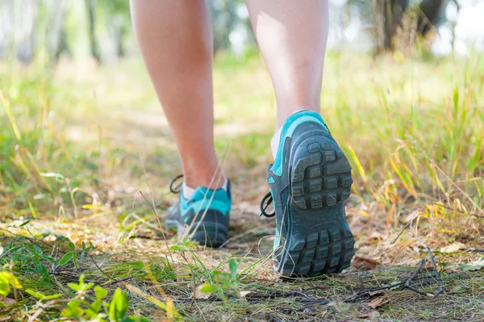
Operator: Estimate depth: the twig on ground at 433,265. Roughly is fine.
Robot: Around 93 centimeters.
